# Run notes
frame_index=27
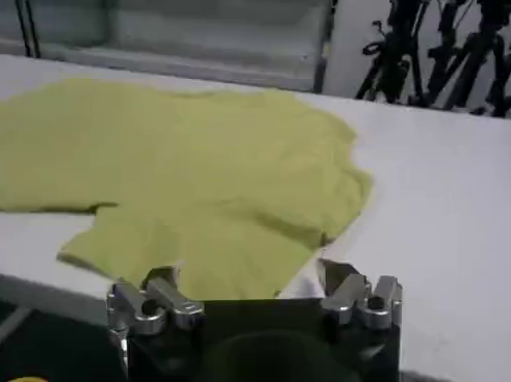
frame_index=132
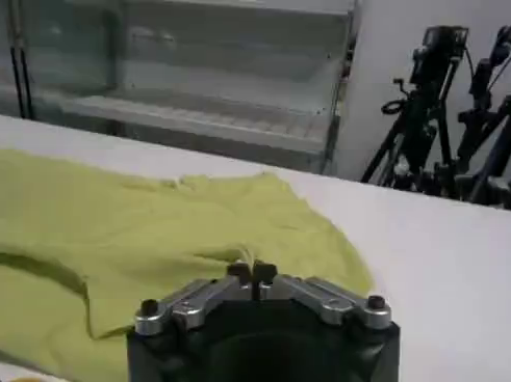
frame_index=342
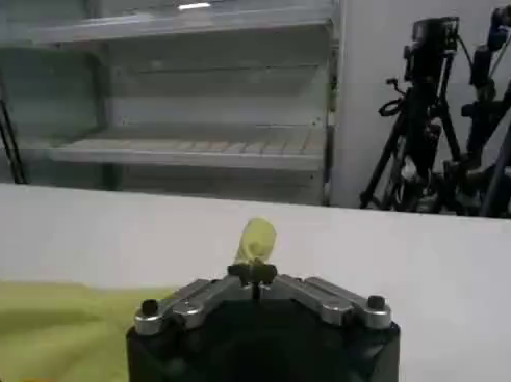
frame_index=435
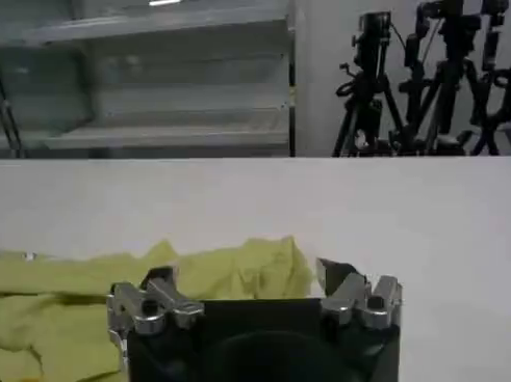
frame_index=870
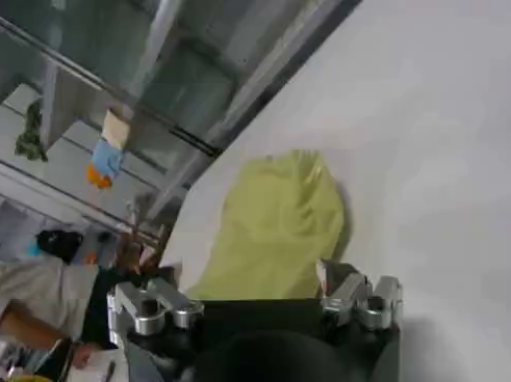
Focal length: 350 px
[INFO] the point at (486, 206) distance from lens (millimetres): 179
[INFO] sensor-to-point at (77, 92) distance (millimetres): 1886
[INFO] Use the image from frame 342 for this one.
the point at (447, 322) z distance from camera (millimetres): 279
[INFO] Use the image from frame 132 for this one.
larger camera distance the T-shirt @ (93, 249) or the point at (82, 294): T-shirt @ (93, 249)
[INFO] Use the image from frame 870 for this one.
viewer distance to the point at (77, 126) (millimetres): 2142
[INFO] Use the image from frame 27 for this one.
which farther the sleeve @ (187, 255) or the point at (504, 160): point at (504, 160)
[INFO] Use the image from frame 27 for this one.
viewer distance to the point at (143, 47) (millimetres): 1376
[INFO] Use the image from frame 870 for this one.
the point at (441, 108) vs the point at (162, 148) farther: point at (162, 148)
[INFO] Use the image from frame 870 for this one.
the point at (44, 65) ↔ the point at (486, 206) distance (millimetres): 2212
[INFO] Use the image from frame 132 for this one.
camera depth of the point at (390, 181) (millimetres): 1040
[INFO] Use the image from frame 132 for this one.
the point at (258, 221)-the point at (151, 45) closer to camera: point at (258, 221)
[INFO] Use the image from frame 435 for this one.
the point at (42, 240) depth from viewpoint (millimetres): 423
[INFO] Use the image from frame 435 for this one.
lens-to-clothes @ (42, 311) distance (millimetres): 295
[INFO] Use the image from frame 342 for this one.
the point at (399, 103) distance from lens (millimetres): 1085
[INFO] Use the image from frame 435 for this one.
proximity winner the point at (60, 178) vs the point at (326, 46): point at (60, 178)
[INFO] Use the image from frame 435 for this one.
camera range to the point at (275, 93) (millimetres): 1419
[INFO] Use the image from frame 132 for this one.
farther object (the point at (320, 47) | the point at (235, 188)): point at (320, 47)
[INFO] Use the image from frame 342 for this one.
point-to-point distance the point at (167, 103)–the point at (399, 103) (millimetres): 843
